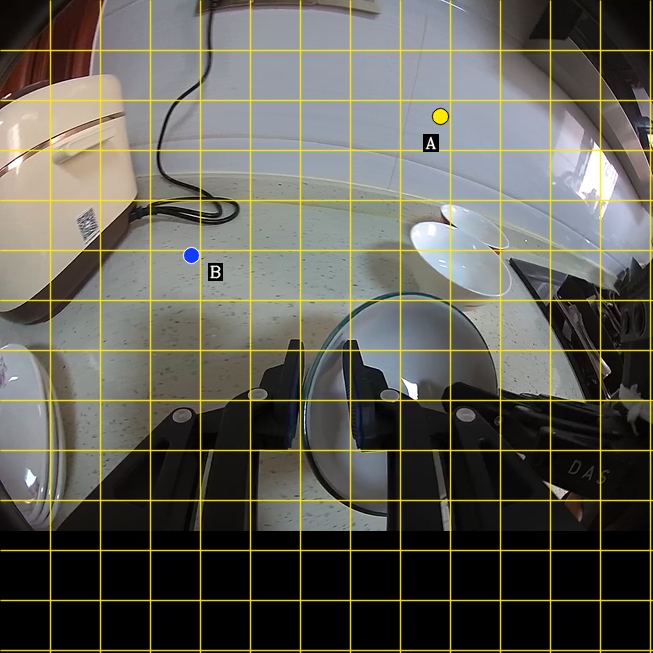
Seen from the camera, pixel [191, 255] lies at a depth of 0.248 m.
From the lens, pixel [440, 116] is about 0.280 m away.
